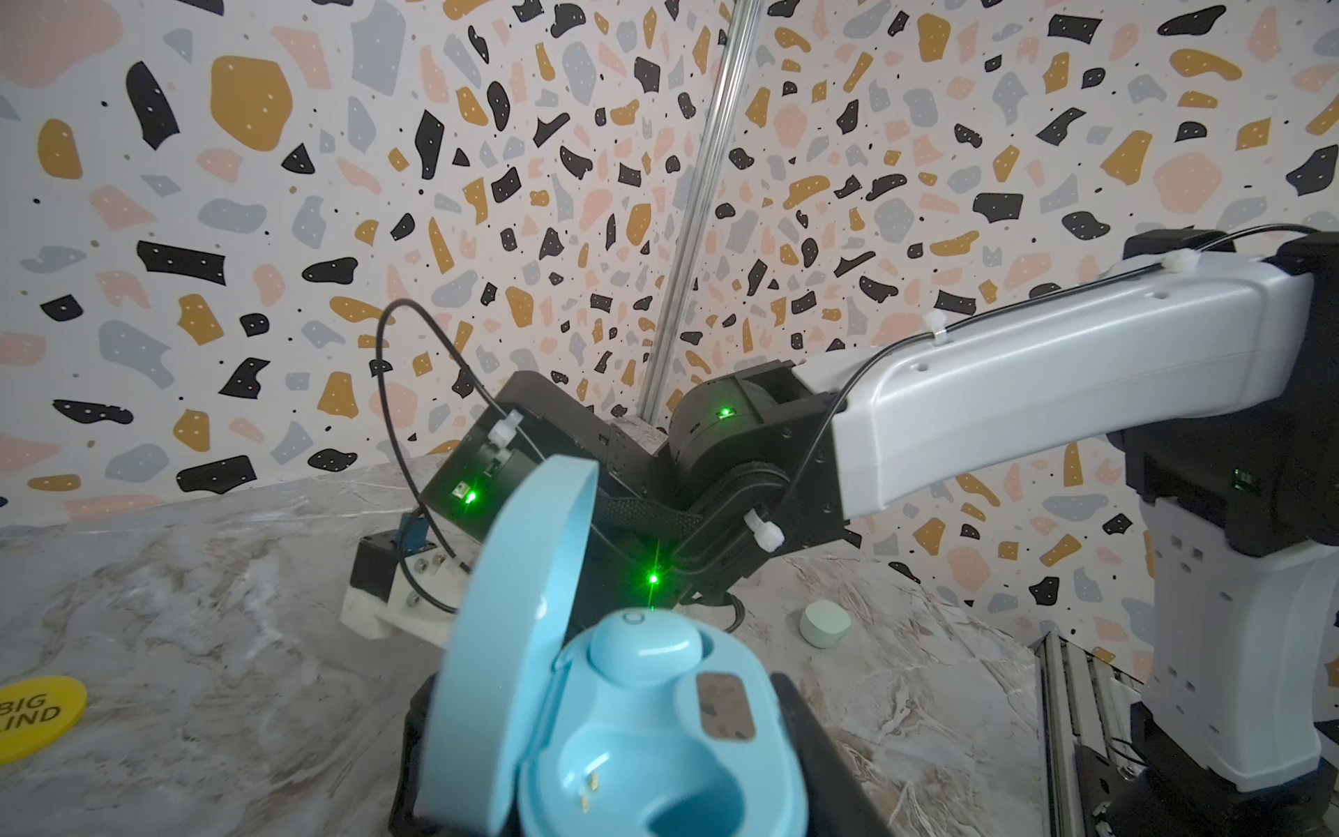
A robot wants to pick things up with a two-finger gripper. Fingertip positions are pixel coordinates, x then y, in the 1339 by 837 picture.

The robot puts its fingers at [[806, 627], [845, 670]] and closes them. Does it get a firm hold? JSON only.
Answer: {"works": false, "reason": "finger_hits_object"}

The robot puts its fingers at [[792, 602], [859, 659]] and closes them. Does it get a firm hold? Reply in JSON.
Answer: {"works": true}

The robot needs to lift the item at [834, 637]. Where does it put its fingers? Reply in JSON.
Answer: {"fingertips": [[799, 610], [846, 652]]}

